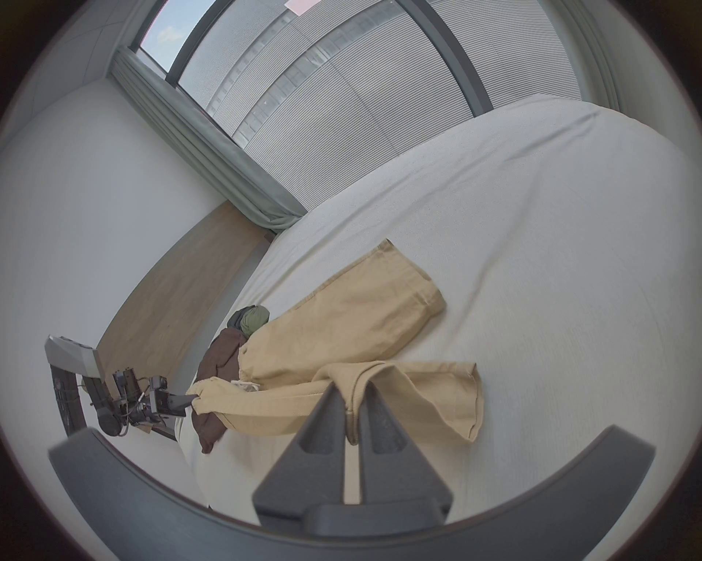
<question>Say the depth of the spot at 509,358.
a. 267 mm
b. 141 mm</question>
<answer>b</answer>
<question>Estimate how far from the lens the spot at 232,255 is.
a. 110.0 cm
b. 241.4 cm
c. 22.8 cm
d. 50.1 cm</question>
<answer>a</answer>
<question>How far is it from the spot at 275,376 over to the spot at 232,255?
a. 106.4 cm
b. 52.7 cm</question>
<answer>a</answer>
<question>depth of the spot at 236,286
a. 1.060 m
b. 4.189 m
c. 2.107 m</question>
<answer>a</answer>
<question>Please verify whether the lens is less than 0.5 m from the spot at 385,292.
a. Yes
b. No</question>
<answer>a</answer>
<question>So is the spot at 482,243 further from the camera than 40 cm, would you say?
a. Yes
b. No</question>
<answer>b</answer>
